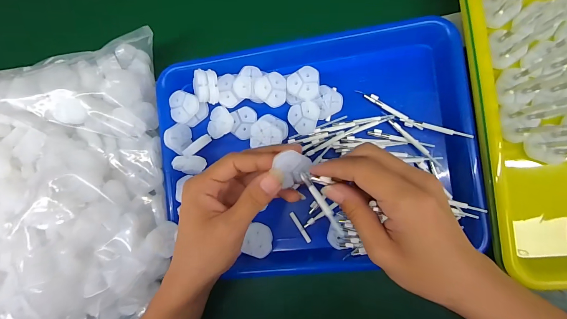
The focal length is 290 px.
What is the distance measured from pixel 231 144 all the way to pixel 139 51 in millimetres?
151

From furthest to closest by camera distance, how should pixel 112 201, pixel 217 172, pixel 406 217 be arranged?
pixel 112 201 > pixel 217 172 > pixel 406 217

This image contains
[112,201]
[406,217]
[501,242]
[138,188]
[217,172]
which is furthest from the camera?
[138,188]

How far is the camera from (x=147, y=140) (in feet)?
1.040

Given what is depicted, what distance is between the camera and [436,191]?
0.184m

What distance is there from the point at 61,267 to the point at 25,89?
0.188 m

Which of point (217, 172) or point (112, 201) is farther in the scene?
point (112, 201)

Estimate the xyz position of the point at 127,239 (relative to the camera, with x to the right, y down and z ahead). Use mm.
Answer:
(-157, 80, 288)

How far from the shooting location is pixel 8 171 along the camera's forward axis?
289mm

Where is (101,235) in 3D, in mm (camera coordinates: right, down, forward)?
(-187, 78, 293)

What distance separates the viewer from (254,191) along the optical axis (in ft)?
0.754

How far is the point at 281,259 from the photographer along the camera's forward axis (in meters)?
0.334

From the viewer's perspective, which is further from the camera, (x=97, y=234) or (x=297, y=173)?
(x=97, y=234)

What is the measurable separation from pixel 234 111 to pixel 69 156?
175 millimetres

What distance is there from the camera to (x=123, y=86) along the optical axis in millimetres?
309

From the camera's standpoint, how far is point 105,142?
32.1cm

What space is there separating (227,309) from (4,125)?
31.3 cm

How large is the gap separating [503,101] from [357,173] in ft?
0.668

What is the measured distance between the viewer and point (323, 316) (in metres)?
0.321

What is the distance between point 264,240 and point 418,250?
0.174 meters

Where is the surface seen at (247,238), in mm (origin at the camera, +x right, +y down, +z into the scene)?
(-40, 89, 320)

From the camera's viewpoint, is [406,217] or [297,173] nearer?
[406,217]

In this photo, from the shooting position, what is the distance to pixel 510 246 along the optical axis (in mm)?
259
